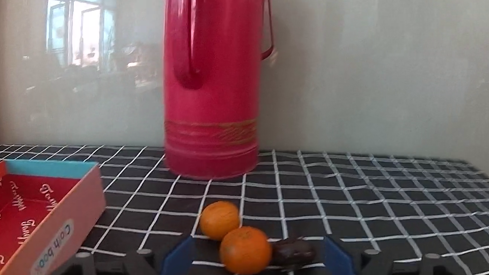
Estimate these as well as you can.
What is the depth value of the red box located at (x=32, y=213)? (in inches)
Around 10 in.

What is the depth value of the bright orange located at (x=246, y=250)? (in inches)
Around 8 in.

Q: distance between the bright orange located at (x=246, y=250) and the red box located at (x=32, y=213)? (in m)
Around 0.26 m.

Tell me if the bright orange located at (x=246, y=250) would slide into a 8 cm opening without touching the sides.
Yes.

